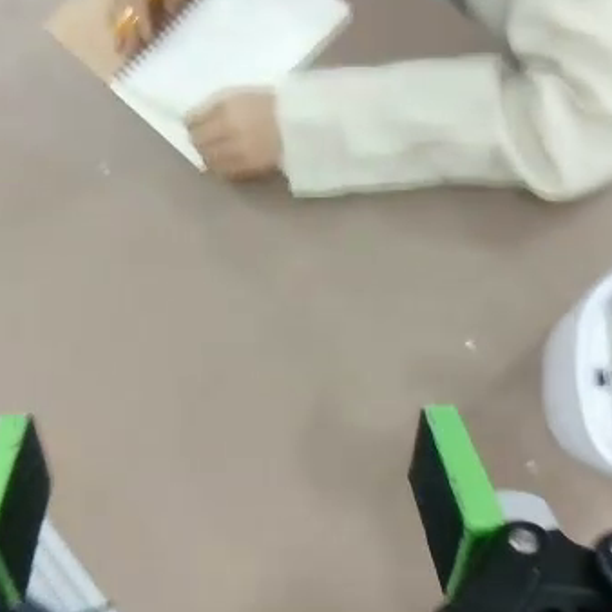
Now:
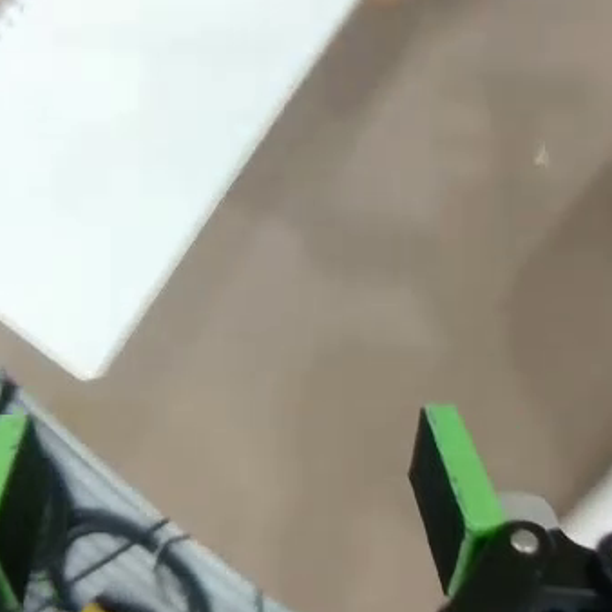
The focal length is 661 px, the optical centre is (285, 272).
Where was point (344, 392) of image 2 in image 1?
[282, 502]
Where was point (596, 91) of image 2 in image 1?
[522, 301]
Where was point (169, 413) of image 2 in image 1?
[130, 494]
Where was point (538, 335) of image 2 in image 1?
hidden
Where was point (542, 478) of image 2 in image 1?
[433, 602]
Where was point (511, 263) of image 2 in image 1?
hidden
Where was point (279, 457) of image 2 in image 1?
[215, 548]
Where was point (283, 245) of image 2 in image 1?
[260, 375]
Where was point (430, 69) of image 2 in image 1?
[401, 266]
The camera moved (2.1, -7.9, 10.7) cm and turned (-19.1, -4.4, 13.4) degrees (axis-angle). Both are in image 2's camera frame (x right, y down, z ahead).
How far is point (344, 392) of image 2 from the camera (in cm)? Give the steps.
Same point in image 1: (282, 502)
Lens distortion: too large to triangulate
Estimated depth ≈ 43.2 cm
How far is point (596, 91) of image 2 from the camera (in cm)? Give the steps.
Same point in image 1: (522, 301)
Lens distortion: too large to triangulate
Estimated depth ≈ 35.3 cm
